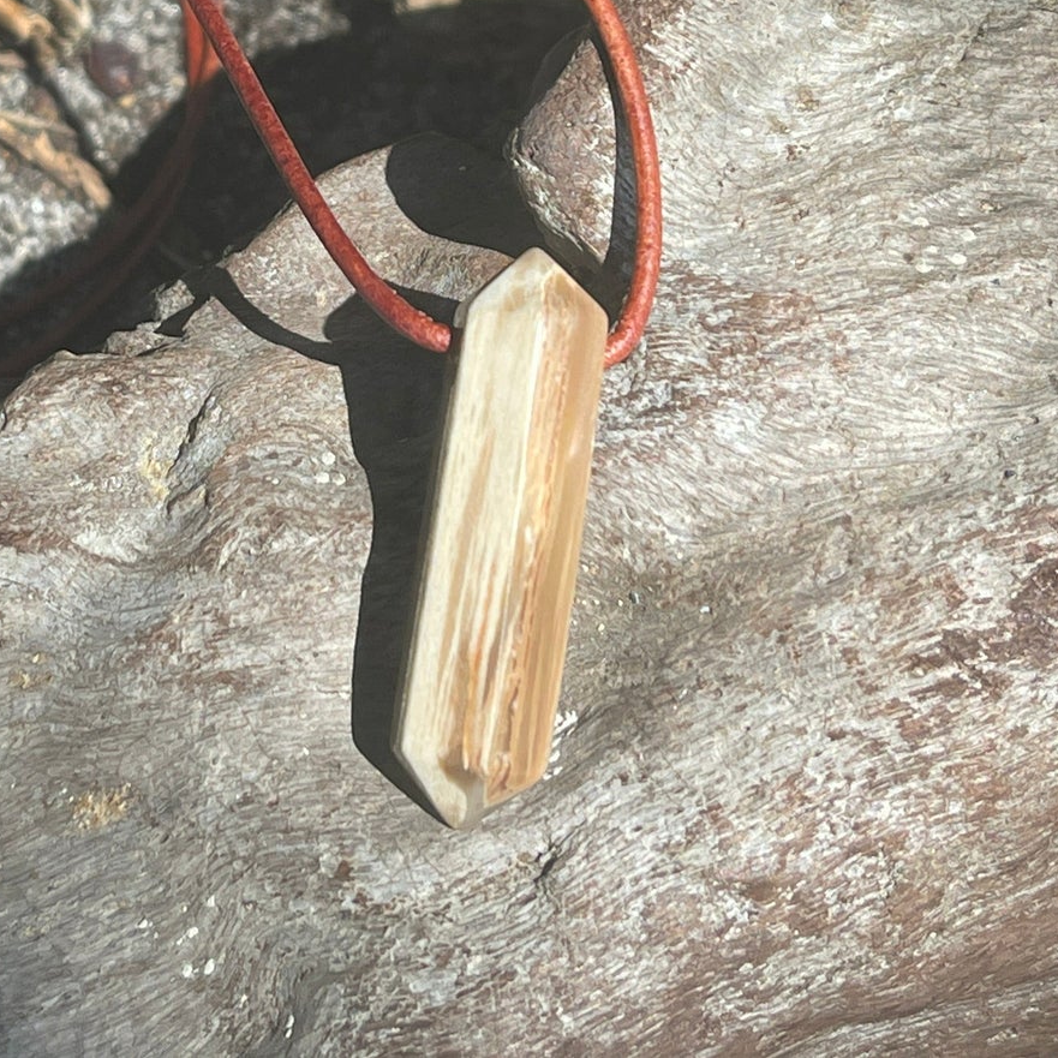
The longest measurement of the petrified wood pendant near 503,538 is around 1.8 inches.
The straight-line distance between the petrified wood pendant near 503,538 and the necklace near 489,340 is 0.6 inches.
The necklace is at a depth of 7.5 inches.
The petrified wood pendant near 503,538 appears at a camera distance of 7.4 inches.
